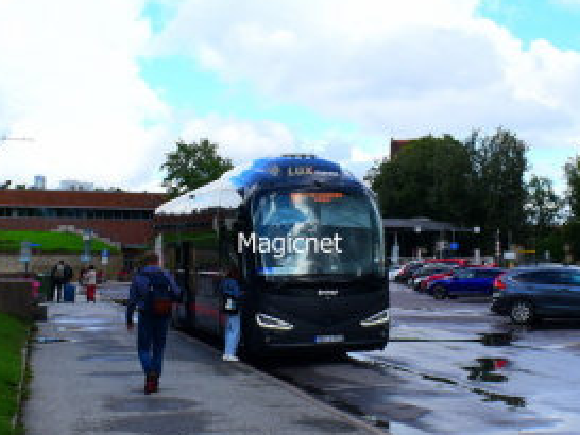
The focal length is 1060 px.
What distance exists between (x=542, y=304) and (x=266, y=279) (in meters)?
12.7

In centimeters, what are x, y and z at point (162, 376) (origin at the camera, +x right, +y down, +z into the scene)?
(-182, 228, 1517)

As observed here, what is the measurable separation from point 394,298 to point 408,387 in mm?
35321

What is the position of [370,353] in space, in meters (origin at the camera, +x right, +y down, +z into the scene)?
(1.54, 2.59, 20.23)

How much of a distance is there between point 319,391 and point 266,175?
15.3ft

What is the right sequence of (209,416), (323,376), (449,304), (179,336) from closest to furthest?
1. (209,416)
2. (323,376)
3. (179,336)
4. (449,304)

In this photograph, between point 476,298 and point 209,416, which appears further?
point 476,298

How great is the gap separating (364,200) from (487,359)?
3.75m

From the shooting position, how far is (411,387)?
14935 millimetres

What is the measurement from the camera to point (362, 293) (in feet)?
57.6

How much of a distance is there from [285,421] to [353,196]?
758 centimetres

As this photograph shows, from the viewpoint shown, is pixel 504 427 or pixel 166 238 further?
pixel 166 238

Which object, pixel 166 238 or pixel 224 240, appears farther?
pixel 166 238

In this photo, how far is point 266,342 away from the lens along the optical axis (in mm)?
17067

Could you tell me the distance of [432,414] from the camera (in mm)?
12296

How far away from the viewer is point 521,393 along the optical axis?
46.4 ft

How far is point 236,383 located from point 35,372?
3.34 meters

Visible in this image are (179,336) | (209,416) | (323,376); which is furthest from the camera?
(179,336)

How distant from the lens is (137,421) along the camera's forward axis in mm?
10976

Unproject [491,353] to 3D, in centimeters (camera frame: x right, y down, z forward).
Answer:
(385, 259, 2023)

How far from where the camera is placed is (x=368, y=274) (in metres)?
17.6

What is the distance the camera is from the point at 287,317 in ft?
56.1

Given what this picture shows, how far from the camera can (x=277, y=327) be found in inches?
672
